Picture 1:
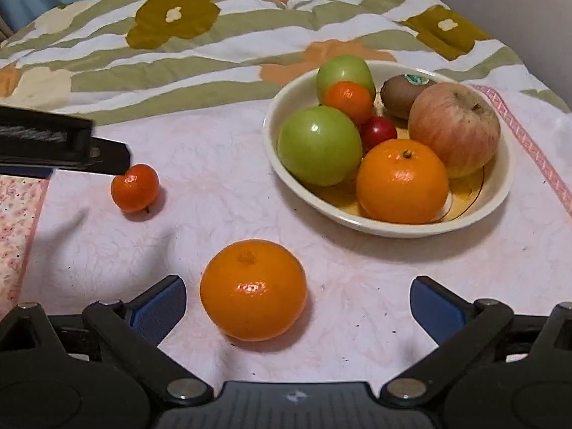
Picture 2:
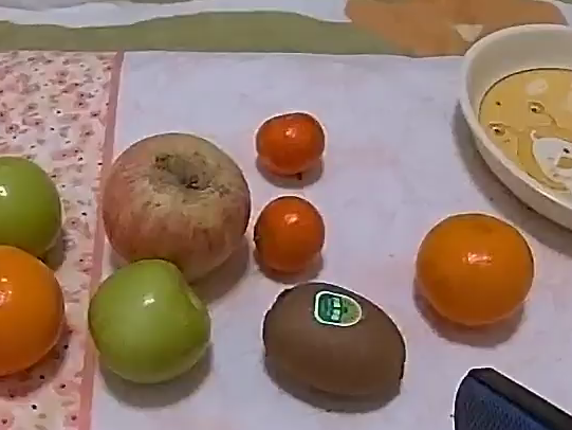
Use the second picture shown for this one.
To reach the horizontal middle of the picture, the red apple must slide right.
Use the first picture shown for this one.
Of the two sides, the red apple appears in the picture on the right.
